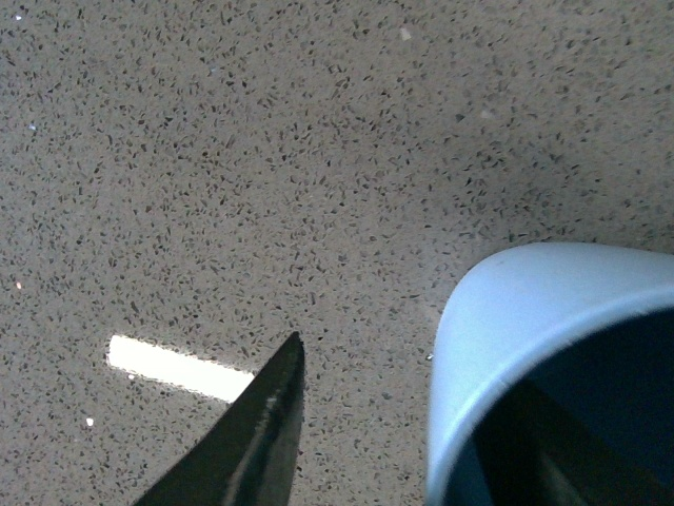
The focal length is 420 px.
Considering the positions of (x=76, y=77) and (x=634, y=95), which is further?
(x=76, y=77)

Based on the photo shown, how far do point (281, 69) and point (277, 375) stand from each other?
12.7 cm

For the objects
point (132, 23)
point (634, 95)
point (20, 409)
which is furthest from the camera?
point (20, 409)

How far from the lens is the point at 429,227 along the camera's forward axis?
0.162 metres

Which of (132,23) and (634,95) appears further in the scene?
(132,23)

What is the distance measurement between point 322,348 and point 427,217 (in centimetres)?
6.8

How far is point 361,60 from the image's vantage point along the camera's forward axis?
6.24 inches

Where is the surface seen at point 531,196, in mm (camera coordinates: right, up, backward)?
(72, 23, -155)

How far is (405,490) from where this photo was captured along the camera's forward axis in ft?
0.582

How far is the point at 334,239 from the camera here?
168 mm

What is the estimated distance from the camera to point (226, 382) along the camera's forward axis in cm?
18.3

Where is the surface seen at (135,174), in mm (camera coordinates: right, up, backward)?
(-85, 36, -178)

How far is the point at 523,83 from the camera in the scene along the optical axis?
15.1 cm

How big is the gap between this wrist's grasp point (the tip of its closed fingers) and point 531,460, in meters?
0.042

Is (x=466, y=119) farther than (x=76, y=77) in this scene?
No

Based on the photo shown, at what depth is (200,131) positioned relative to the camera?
0.171m

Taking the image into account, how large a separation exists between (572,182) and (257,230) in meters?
0.121

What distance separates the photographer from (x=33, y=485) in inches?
8.19

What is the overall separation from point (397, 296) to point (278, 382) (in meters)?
0.095

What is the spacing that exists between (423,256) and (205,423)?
121 mm

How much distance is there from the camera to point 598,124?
0.149 meters

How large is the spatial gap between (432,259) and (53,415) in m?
0.193

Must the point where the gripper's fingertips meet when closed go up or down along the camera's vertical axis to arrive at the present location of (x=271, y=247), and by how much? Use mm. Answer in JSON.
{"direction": "up", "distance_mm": 26}

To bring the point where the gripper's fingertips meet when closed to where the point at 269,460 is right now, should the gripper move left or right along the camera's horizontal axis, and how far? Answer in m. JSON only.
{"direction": "left", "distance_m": 0.020}

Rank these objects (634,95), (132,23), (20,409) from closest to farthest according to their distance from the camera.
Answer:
1. (634,95)
2. (132,23)
3. (20,409)

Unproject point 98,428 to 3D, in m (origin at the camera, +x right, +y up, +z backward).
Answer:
(-0.112, -0.080, -0.197)

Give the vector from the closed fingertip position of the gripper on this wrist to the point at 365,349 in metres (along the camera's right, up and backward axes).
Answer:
(0.003, -0.016, -0.071)
